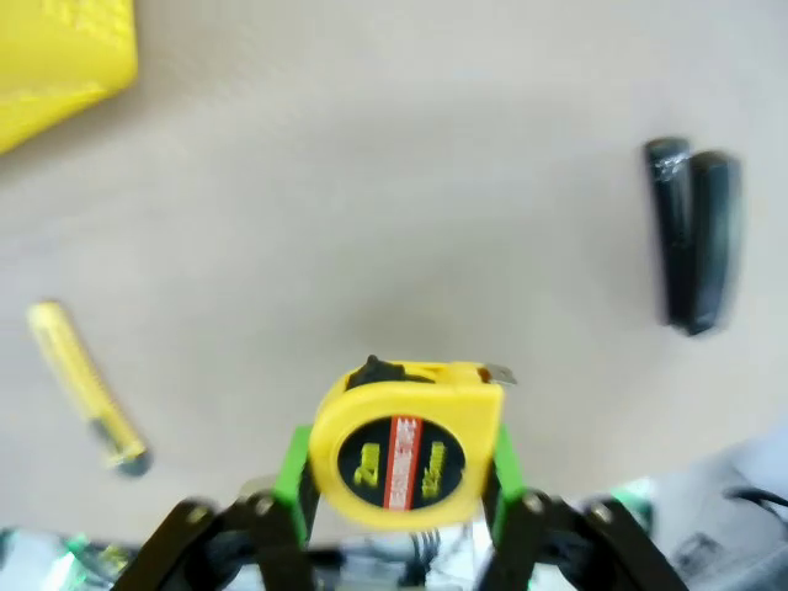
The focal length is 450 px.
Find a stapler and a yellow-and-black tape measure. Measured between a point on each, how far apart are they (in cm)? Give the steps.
Stapler: at (692, 235), depth ≈ 20.2 cm
Yellow-and-black tape measure: at (405, 445), depth ≈ 11.6 cm
Offset across the image ≈ 17.5 cm
Depth offset = 20.2 - 11.6 = 8.6 cm
Total distance = √(offset across the image² + depth offset²) = √(17.5² + 8.6²) = 19.5 cm
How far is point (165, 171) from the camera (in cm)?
21.7
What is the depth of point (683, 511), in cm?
142.5
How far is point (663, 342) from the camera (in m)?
0.268
